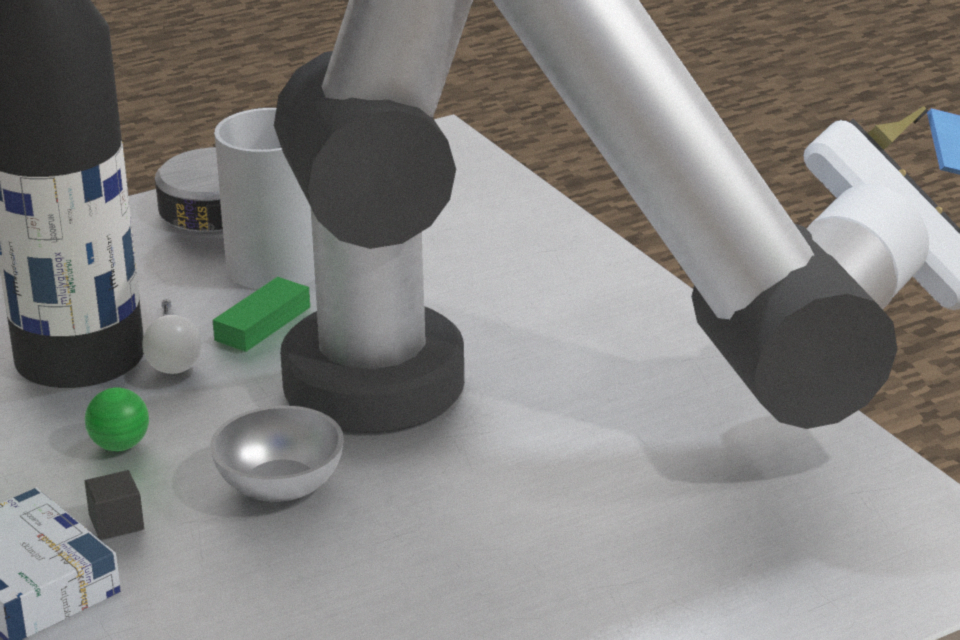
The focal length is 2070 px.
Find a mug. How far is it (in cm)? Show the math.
Pixel: (261, 204)
Edge pixels: (257, 109), (271, 279)
Span in the image = √((271 − 257)² + (279 − 109)²) = 171 px
Physical span ≈ 12.3 cm
Distance = focal length × physical span ÷ span in the image = 2070 × 12.3 ÷ 171 = 148.9 cm
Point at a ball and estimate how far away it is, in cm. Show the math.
Pixel: (172, 344)
Edge pixels: (159, 318), (184, 369)
Span in the image = √((184 − 159)² + (369 − 318)²) = 57 px
Physical span ≈ 3.8 cm
Distance = focal length × physical span ÷ span in the image = 2070 × 3.8 ÷ 57 = 138.0 cm
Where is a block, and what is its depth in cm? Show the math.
Pixel: (114, 504)
Edge pixels: (107, 475), (121, 534)
Span in the image = √((121 − 107)² + (534 − 475)²) = 61 px
Physical span ≈ 3.5 cm
Distance = focal length × physical span ÷ span in the image = 2070 × 3.5 ÷ 61 = 118.8 cm
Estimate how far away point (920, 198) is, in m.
1.345
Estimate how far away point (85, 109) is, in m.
1.281
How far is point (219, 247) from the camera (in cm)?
153.5
